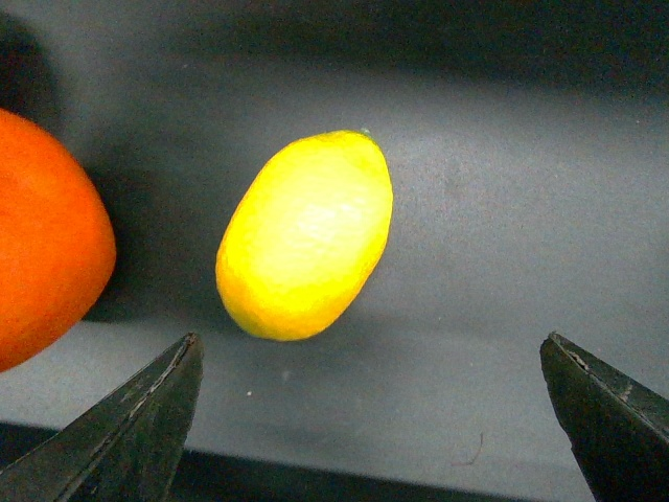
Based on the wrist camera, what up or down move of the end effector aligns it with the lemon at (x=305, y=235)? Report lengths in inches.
0.4 up
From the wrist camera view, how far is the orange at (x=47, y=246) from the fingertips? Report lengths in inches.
4.3
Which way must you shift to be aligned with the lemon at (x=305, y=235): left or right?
left
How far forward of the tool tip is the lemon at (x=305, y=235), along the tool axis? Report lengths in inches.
1.6
